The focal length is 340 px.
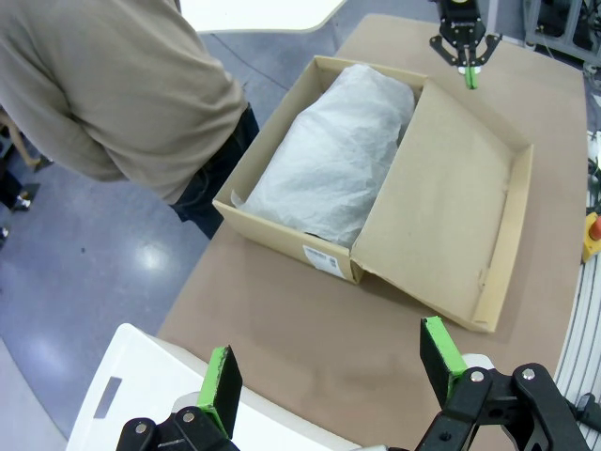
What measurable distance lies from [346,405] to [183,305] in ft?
1.016

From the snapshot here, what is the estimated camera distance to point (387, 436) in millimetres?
395

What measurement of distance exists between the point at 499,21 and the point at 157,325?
2939mm

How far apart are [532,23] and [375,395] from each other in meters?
2.388

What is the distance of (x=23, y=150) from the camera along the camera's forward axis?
2401 mm

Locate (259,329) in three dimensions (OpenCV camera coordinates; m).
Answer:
(-0.063, 0.150, 0.503)

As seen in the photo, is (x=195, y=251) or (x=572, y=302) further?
(x=195, y=251)

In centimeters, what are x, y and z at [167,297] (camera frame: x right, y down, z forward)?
(-69.5, 34.7, 167.0)

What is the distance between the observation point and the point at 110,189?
214.0 centimetres

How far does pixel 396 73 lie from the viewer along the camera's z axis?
51.2 centimetres

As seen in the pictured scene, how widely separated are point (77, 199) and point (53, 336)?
1.039 meters

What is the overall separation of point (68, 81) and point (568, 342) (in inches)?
39.34

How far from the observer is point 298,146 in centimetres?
47.8

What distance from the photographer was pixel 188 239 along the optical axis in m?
1.797

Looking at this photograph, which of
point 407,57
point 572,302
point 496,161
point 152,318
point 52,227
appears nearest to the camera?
point 572,302

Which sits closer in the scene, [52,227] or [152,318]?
[152,318]

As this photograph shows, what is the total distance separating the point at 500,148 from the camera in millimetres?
512

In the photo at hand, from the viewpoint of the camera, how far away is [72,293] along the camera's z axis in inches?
72.43

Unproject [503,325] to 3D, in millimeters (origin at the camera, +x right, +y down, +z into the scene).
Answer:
(291, 136, 418)

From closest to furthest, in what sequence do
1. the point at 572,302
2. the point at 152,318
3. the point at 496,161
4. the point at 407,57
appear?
the point at 572,302, the point at 496,161, the point at 407,57, the point at 152,318

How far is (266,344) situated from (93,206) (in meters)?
2.184

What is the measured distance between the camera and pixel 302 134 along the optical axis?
1.592ft

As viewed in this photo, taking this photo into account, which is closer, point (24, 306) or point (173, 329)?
point (173, 329)
